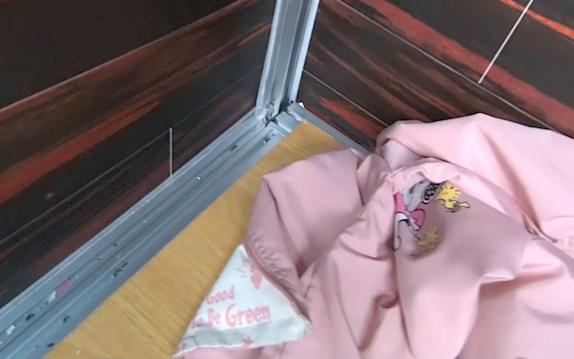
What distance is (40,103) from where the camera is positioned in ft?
0.940

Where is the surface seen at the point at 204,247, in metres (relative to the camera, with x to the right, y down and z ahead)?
(-0.083, 0.065, 0.406)

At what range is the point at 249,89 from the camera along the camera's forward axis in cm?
54.9

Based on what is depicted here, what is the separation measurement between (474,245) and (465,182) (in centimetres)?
7.4

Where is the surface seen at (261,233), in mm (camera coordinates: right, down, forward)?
(-23, 49, 384)

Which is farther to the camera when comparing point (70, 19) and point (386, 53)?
point (386, 53)

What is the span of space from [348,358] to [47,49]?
30.9 centimetres

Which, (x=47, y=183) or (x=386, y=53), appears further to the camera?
(x=386, y=53)

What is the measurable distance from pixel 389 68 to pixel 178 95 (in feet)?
0.825

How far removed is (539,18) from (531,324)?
0.258m

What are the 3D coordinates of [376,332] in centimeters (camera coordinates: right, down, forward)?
(7.9, 12.3, 33.6)

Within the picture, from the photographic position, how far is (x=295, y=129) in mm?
530

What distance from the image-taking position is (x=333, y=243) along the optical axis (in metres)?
0.363

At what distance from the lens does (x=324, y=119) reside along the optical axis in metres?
0.580

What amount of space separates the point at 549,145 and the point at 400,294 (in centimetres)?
20.6

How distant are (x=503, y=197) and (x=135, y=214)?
394 millimetres

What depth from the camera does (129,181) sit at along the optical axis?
431 mm

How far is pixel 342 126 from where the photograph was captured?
0.565 metres

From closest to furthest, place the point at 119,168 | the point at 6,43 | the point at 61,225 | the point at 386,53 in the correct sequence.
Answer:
1. the point at 6,43
2. the point at 61,225
3. the point at 119,168
4. the point at 386,53

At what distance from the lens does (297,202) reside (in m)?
0.419

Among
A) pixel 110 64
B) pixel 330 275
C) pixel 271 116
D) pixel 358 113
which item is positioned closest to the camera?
pixel 110 64

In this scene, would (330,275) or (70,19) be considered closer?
(70,19)

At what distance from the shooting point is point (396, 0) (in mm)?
418
